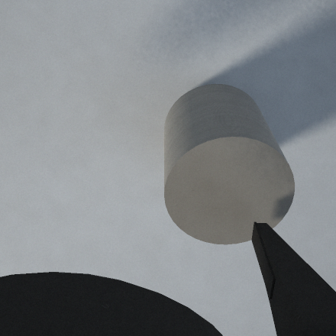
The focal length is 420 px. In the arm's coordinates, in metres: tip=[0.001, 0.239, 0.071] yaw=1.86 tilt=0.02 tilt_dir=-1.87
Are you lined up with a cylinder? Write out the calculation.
Cylinder: pixel (223, 166)
Going straight down, the gripper lands at: (116, 152)
Gap right in the picture: about 0.042 m
Gap up in the picture: about 0.022 m (measured parallel to the ground, though from here the point appears below the landing spot)
Picture right, in the arm's axes = (cos(yaw), sin(yaw)) = (cos(1.86), sin(1.86)) = (-0.285, 0.958)
Picture up, in the arm's axes = (-sin(yaw), cos(yaw)) = (-0.958, -0.285)
Move = gap right * picture right + gap up * picture up = 0.042 * (-0.285, 0.958) + 0.022 * (-0.958, -0.285) = (-0.033, 0.034) m
New position = tip + move = (0.001, 0.239) + (-0.033, 0.034) = (-0.032, 0.273) m
Length of the move = sqrt((-0.033)^2 + 0.034^2) = 0.047 m
Lined up (within 0.02 m)? 0.047 >= 0.02, so no
